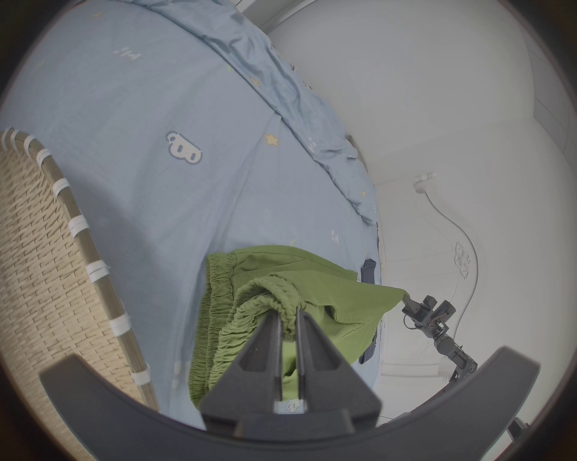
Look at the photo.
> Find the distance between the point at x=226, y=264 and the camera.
Around 17 centimetres.
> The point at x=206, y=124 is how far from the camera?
19 centimetres or so.
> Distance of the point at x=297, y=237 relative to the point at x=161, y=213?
About 23 centimetres, straight-line.
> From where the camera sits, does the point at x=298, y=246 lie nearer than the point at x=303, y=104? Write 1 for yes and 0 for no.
1
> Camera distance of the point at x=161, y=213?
I'd say 13 centimetres.
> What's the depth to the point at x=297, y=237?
The depth is 30 centimetres.
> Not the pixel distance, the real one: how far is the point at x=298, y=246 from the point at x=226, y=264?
roughly 16 centimetres
